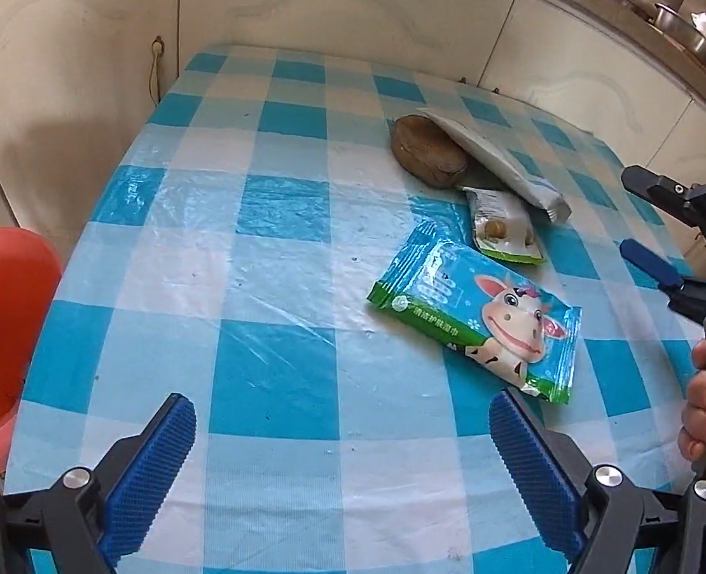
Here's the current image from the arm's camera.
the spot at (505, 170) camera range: 0.264 metres
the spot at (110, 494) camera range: 0.061 metres
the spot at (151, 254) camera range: 0.191 metres
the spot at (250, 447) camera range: 0.147 metres
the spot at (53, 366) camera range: 0.140 metres
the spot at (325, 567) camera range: 0.123 metres
